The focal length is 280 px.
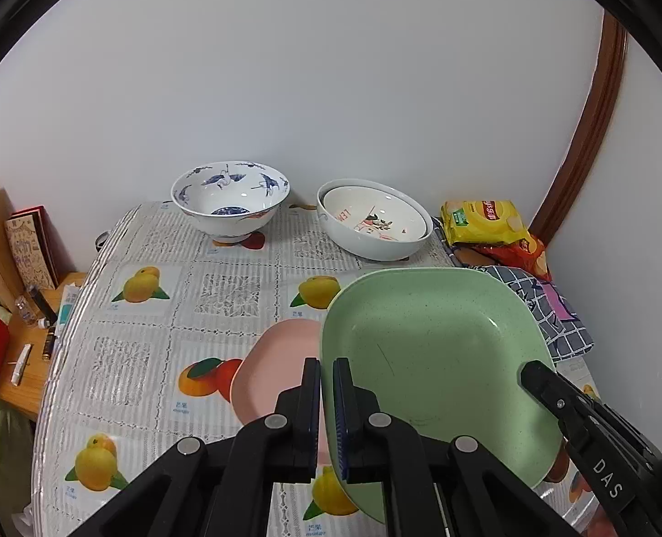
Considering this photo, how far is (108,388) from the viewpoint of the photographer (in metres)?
0.209

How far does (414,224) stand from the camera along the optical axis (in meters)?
0.480

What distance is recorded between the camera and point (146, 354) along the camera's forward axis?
25.3 cm

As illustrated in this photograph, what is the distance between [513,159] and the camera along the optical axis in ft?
1.695

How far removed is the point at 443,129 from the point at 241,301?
474mm

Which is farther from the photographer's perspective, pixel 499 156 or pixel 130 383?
pixel 499 156

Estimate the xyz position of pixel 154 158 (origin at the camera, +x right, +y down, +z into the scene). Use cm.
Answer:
(-32.2, -21.2, 41.6)

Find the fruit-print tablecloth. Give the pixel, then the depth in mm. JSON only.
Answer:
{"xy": [147, 370], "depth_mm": 240}

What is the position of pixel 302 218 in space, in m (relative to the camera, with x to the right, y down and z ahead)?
(-0.052, -0.091, 0.500)

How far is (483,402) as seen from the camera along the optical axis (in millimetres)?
141

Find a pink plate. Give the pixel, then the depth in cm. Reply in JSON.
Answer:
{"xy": [274, 370], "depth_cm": 27.3}

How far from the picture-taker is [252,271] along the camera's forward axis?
1.239 ft

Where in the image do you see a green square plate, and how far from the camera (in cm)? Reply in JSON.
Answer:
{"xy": [433, 357], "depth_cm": 15.5}

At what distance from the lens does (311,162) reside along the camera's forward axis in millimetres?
489

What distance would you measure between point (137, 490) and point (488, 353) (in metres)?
0.190

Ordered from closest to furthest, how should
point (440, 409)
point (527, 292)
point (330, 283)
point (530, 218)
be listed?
1. point (440, 409)
2. point (330, 283)
3. point (527, 292)
4. point (530, 218)

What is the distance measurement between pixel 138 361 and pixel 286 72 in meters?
0.460

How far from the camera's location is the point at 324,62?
1.202ft

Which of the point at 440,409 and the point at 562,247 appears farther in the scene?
the point at 562,247

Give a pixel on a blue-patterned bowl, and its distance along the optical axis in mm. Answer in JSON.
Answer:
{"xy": [230, 202], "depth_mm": 458}

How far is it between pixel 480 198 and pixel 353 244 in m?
0.394
